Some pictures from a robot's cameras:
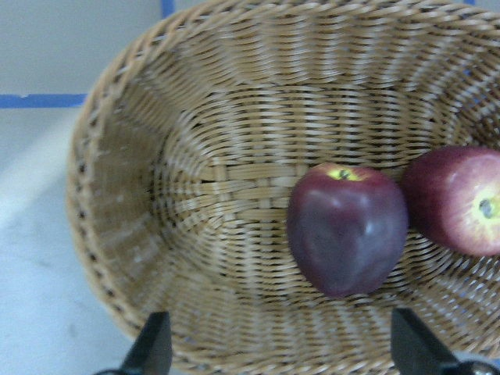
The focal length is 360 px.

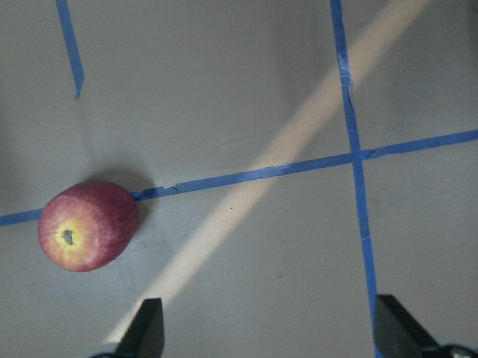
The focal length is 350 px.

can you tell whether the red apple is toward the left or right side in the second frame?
Left
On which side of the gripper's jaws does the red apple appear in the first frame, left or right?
Right
